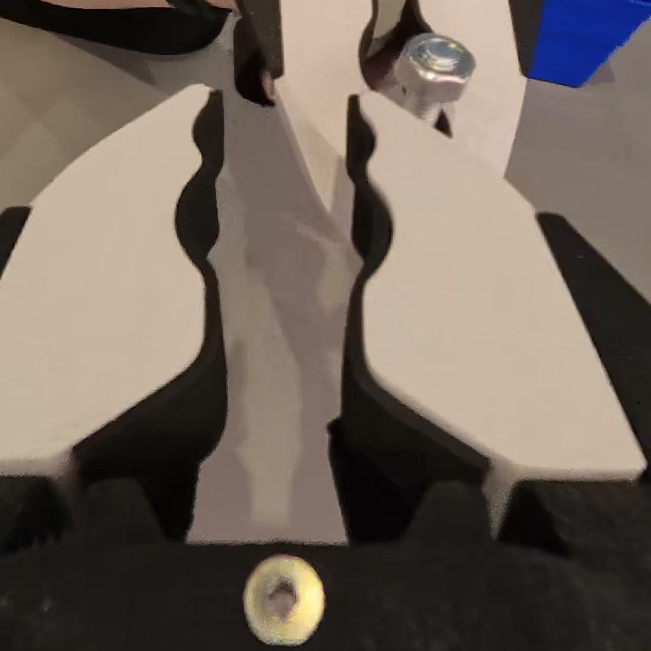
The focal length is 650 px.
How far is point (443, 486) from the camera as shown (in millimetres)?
67

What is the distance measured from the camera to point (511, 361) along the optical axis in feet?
0.252

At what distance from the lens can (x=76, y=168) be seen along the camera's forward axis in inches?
3.77

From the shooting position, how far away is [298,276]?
1.221 ft

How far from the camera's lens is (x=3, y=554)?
0.200 ft

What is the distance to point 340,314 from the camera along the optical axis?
36.9 cm

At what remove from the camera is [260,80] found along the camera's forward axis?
0.679 feet
